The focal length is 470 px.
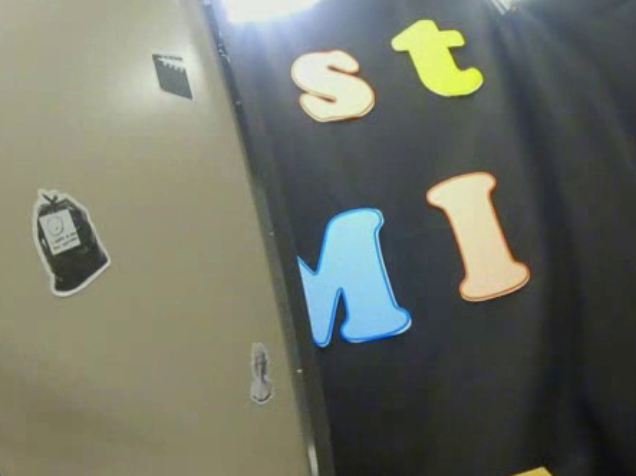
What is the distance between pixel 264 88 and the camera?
1.05 metres

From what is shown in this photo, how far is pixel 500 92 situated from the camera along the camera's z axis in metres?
1.01

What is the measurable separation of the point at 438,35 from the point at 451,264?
2.248 ft

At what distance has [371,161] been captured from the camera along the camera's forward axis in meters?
0.98

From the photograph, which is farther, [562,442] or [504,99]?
[504,99]

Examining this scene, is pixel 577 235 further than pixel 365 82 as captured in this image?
No

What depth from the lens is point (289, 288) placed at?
1.274 ft

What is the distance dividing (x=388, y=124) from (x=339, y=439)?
2.496 feet

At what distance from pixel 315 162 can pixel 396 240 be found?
0.25 metres

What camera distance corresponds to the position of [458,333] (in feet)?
2.85

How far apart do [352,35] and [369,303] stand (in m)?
0.77

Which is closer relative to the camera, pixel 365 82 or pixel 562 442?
pixel 562 442

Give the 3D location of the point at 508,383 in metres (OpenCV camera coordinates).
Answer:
(0.407, 0.312, 0.842)

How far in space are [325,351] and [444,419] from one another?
293 mm

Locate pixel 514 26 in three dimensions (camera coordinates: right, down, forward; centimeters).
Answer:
(56.2, -64.2, 102.6)

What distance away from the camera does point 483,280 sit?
893 millimetres

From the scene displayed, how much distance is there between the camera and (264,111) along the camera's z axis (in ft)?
3.35

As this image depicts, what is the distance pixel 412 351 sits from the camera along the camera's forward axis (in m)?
0.86

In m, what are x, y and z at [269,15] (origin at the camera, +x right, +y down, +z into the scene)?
(-0.091, -0.703, 1.134)

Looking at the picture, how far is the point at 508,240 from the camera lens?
91.1 cm

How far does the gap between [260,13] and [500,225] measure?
874mm
